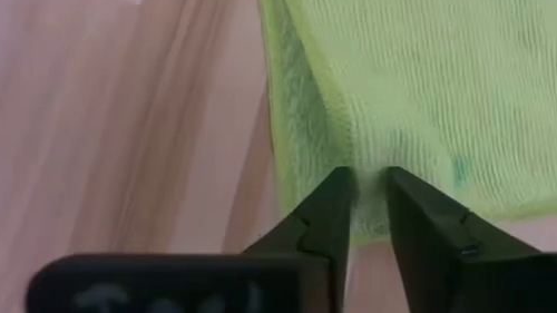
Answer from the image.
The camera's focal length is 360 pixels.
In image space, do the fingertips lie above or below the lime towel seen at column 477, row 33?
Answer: below
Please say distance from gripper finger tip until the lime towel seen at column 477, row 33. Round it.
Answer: 0.07 m
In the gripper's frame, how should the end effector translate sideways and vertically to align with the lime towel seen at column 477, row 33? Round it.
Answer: right: 0.04 m, up: 0.04 m
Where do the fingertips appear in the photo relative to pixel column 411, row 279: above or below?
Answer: above
